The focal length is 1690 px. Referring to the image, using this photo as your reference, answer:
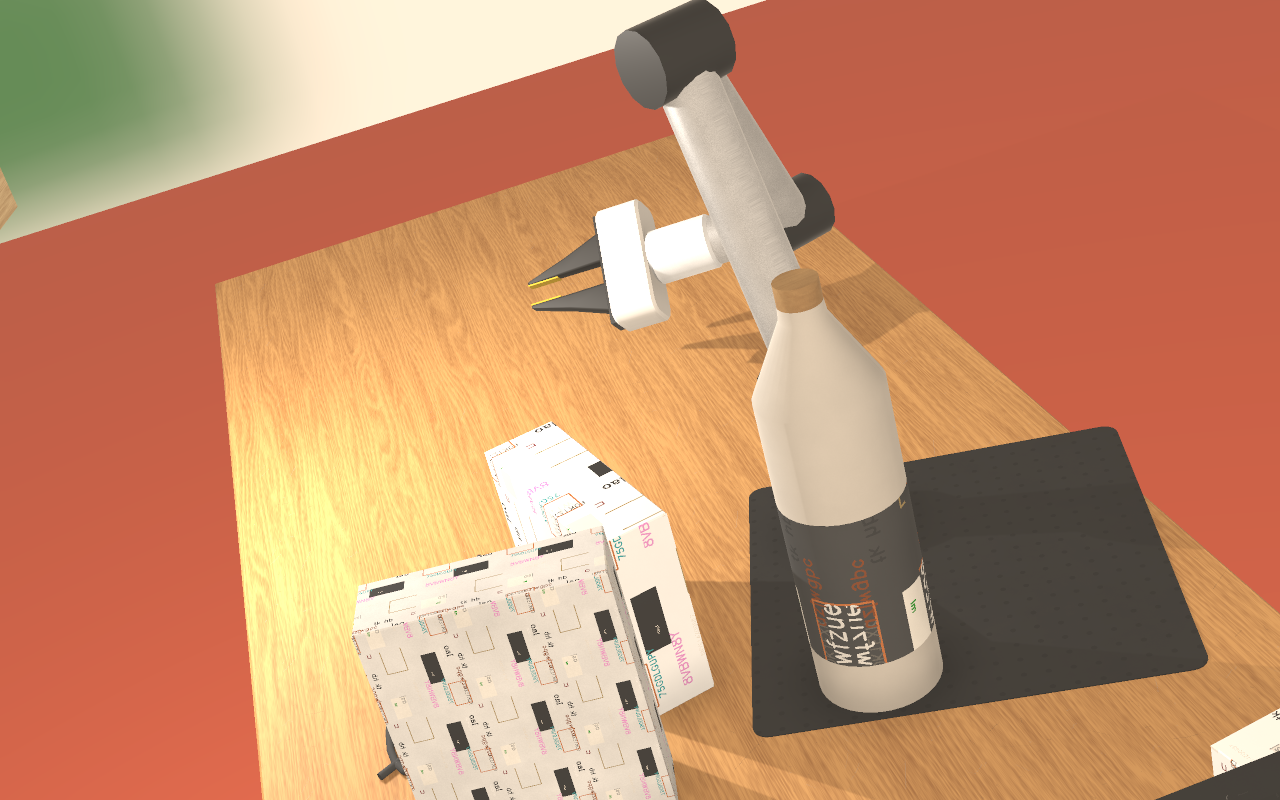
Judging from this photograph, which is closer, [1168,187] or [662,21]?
[662,21]

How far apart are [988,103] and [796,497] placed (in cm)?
349.1

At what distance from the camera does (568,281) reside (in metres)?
1.942

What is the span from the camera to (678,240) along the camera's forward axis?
5.122ft

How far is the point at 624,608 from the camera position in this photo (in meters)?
1.081

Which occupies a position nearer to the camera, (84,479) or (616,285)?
(616,285)

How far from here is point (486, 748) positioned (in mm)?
1076

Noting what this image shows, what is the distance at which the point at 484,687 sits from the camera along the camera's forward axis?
3.461ft

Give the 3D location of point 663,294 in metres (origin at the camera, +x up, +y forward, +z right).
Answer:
(0.100, 1.592, 0.022)

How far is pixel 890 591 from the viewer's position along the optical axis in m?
1.111

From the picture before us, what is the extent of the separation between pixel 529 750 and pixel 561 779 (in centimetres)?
3.2

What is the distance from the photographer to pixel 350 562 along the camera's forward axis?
59.22 inches

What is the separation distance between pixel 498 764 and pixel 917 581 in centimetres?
30.2

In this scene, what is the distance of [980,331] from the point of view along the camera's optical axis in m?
3.306

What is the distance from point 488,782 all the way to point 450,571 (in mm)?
141

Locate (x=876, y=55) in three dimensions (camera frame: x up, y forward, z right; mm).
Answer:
(1008, 4938, 692)

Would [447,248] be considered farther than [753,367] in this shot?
Yes
